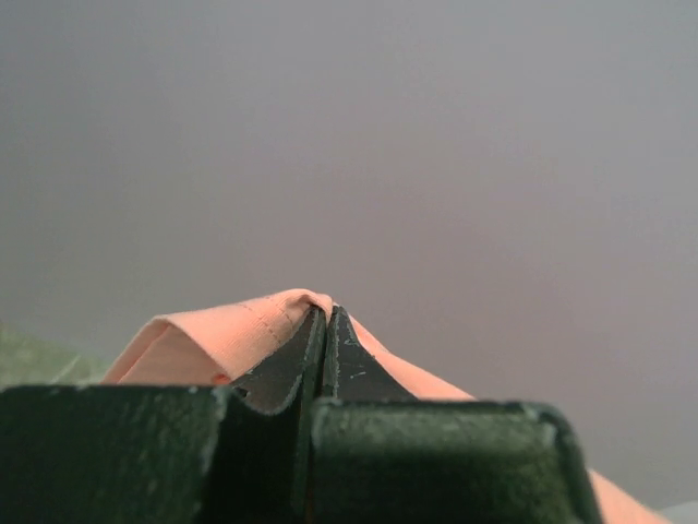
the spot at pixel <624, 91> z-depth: 12.1 inches
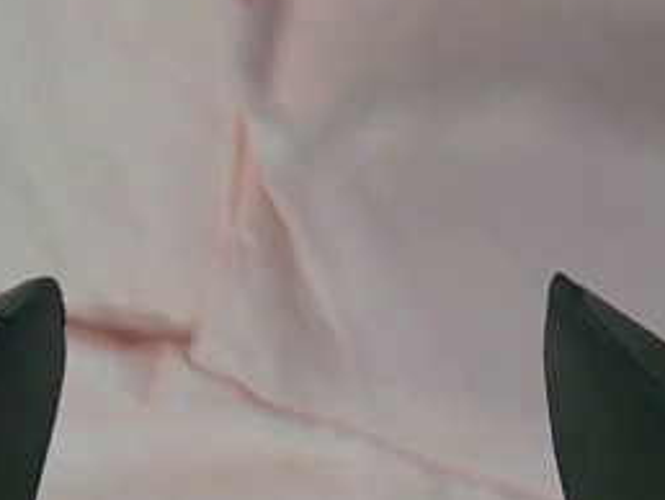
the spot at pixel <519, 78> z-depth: 8.0 inches
